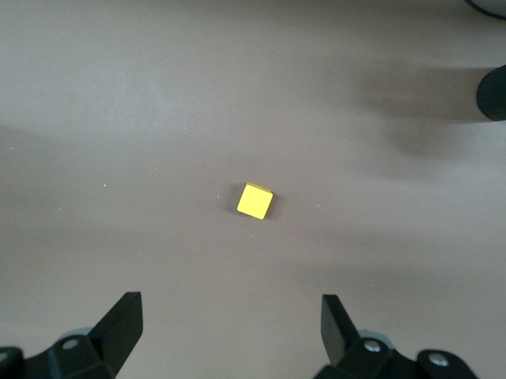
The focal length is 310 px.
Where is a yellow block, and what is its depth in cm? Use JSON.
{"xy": [255, 199], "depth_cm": 54.0}
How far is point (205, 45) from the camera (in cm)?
55.2
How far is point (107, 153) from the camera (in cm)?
58.2
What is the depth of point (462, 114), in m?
0.559
